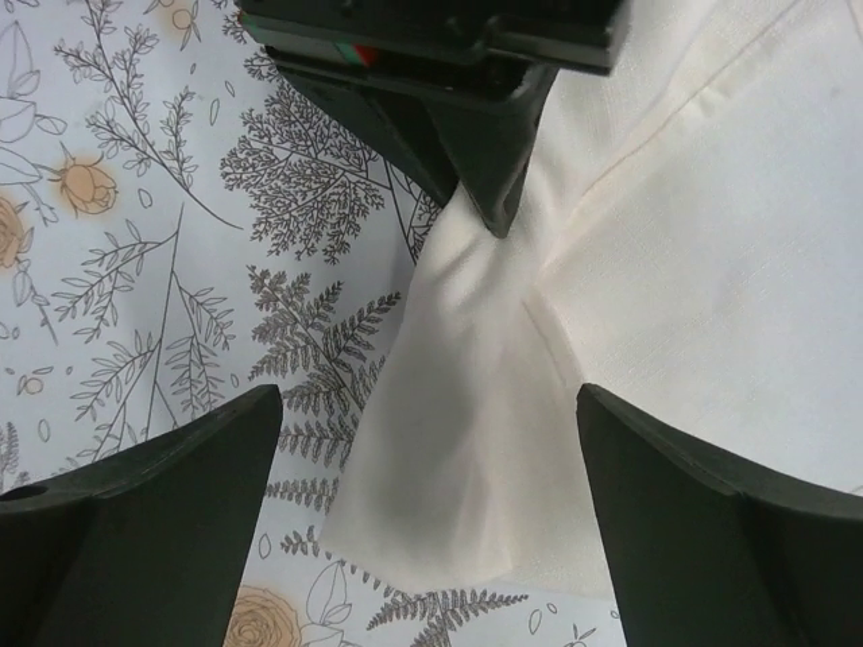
Is the cream-white napkin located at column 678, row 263 beyond where the jaws end up after a 1 inch advance along their pointing direction? -> yes
need to line the fingers up with the cream-white napkin, which way, left or right? -> right
